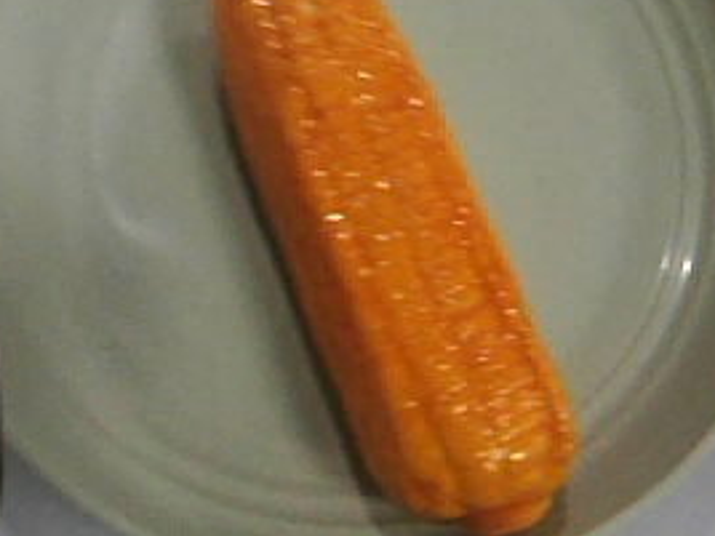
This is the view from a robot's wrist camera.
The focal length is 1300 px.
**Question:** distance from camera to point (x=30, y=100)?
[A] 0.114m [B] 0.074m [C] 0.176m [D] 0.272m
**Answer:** [D]

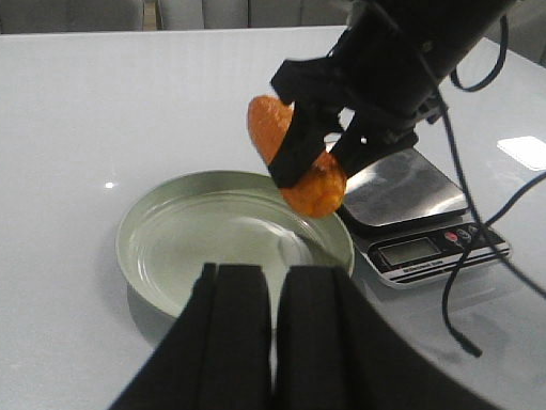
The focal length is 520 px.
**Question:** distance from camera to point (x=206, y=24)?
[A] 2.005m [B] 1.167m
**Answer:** [B]

